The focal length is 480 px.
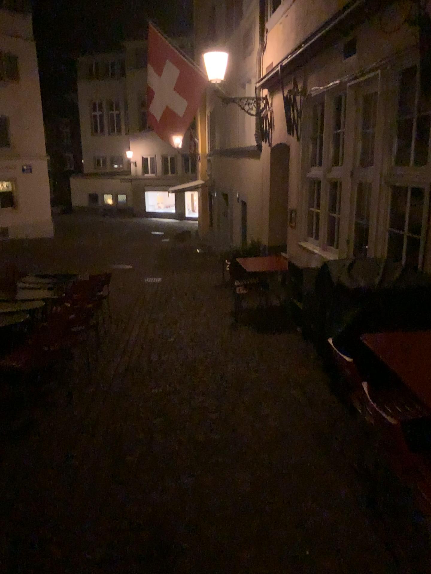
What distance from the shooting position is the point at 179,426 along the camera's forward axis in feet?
11.1

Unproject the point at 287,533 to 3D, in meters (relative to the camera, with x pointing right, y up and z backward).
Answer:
(0.34, -1.20, -2.25)

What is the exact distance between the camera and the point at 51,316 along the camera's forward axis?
369cm

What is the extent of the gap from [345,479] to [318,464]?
202mm

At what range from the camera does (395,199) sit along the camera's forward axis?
4641mm

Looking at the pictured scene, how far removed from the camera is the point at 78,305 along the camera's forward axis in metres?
4.55

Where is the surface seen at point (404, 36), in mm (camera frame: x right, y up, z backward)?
(1678, 2171, -4230)

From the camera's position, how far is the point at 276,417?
349 centimetres

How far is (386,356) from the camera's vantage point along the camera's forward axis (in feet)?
8.41

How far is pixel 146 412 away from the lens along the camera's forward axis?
3.65m

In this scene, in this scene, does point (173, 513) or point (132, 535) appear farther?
point (173, 513)

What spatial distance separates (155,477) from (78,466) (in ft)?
1.68

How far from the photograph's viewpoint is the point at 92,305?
181 inches

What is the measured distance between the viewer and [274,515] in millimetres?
2385

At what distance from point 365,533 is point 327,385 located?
6.08 ft

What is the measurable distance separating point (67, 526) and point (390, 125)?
434cm

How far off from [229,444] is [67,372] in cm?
199

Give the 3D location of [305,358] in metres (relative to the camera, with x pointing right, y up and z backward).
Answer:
(0.91, -0.78, -4.78)

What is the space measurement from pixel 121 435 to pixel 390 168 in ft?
11.4
